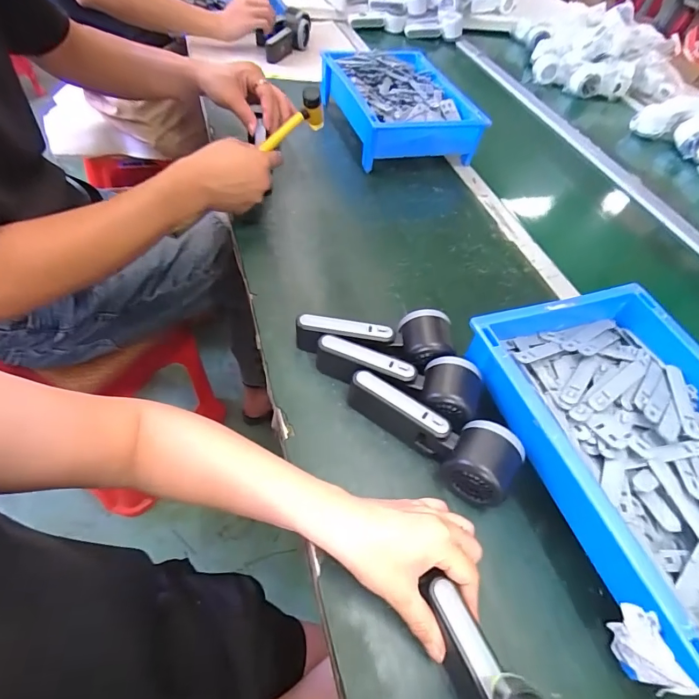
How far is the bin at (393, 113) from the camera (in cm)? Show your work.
Edge pixels: (325, 110), (480, 110)
True size: about 29.1 cm
Size in the image = 480 - 325 = 155 px
Focal length: about 420 px
Depth = focal length * true size / size in the image = 420 * 29.1 / 155 = 78.9 cm
